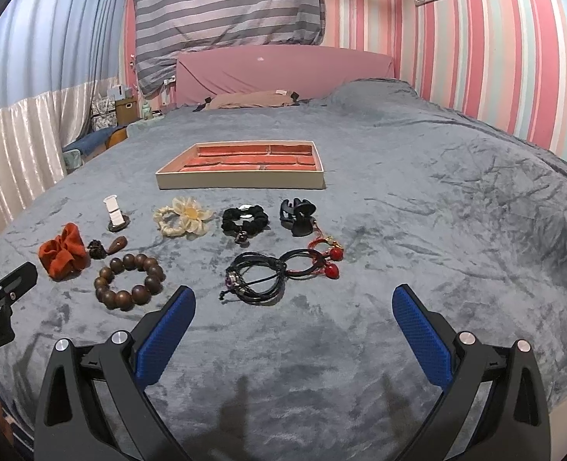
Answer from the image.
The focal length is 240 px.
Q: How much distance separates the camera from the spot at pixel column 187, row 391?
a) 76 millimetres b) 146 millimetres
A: b) 146 millimetres
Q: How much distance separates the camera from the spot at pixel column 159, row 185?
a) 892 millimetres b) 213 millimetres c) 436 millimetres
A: c) 436 millimetres
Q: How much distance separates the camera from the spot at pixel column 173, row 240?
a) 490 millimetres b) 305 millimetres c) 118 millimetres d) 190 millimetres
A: b) 305 millimetres
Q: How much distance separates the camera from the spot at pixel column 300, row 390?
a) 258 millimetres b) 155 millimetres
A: b) 155 millimetres
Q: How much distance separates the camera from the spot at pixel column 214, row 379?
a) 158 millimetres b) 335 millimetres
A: a) 158 millimetres
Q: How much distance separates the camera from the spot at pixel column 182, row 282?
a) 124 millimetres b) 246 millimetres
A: b) 246 millimetres
